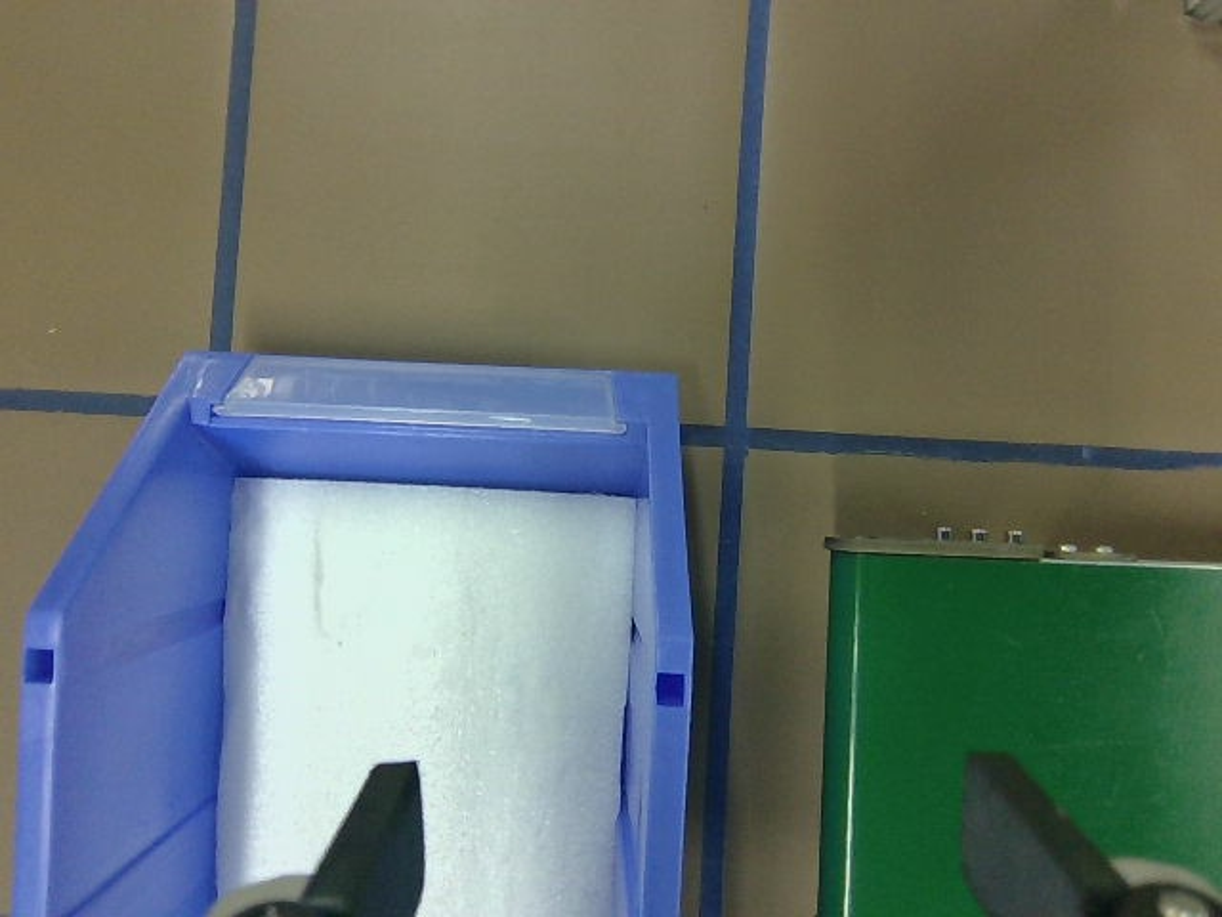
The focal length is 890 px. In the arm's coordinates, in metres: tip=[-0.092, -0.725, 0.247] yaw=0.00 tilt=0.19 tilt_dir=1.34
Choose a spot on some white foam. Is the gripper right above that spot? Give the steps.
White foam: pixel (440, 629)
Spot straight below the gripper: (643, 670)
Error right in the image ~ -0.080 m
Error up in the image ~ 0.003 m
Image right, in the arm's axes = (cos(yaw), sin(yaw)) = (cos(0.00), sin(0.00)) = (1.000, 0.000)
Image up, in the arm's axes = (-sin(yaw), cos(yaw)) = (0.000, 1.000)
Move = error right * image right + error up * image up = -0.080 * (1.000, 0.000) + 0.003 * (0.000, 1.000) = (-0.080, 0.003) m
Target = tip + move = (-0.092, -0.725) + (-0.080, 0.003) = (-0.172, -0.722) m
Distance to move = sqrt((-0.080)**2 + 0.003**2) = 0.080 m
Lined up (within 0.02 m)? 0.080 >= 0.02, so no
